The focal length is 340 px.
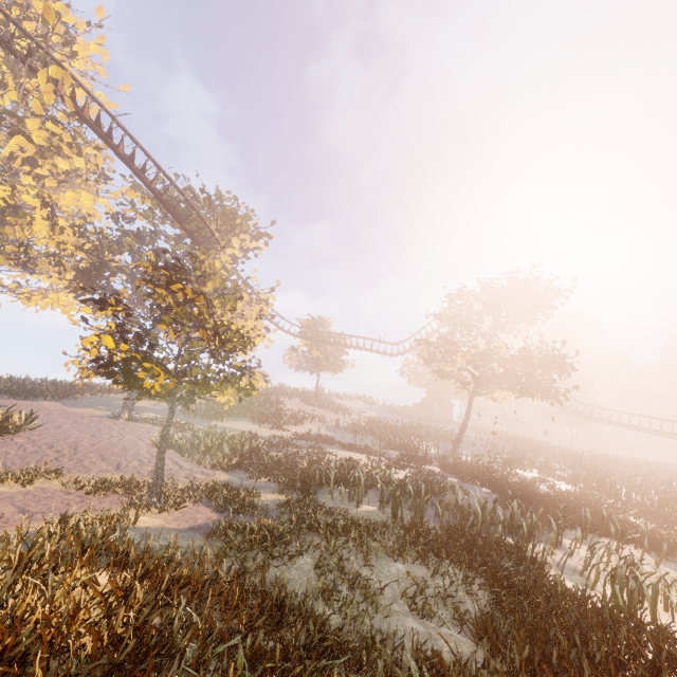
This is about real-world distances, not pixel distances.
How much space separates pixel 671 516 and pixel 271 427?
2614 cm

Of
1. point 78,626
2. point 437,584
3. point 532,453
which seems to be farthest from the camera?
point 532,453

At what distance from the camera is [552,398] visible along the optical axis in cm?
2502

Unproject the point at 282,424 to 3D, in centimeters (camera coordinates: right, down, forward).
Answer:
(-504, 783, 3073)

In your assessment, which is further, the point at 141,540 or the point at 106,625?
the point at 141,540

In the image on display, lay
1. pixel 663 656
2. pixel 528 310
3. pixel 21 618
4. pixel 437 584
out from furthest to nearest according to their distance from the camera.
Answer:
pixel 528 310 → pixel 437 584 → pixel 663 656 → pixel 21 618

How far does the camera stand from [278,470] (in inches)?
583

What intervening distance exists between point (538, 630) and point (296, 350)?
4156cm

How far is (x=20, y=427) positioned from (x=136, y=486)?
879cm

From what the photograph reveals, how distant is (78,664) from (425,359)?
27443 mm

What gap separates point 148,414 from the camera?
27.1m

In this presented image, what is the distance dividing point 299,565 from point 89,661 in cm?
394

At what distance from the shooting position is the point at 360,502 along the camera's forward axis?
11.7m

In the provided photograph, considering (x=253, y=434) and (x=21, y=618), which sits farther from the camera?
(x=253, y=434)

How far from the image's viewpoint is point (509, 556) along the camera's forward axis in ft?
29.7

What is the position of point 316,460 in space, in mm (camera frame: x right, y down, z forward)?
(-1169, 6587, 18250)

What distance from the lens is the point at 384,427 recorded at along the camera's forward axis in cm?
3512

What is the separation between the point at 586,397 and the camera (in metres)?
76.0

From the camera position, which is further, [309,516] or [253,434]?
[253,434]

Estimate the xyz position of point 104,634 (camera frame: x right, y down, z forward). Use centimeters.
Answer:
(-227, 287, 329)

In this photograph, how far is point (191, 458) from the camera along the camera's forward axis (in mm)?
14430

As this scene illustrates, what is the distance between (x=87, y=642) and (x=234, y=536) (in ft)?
13.2

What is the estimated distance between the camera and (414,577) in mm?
6801
